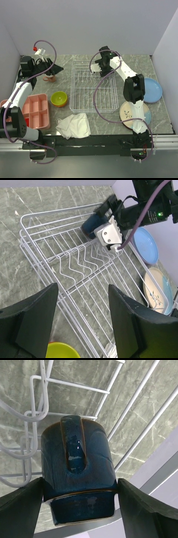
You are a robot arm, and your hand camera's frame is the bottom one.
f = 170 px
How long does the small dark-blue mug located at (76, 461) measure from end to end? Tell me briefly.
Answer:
around 7.8 cm
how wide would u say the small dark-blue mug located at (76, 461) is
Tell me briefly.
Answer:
Best guess: 5.5 cm.
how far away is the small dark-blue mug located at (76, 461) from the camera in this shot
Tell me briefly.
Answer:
Roughly 11.7 cm.
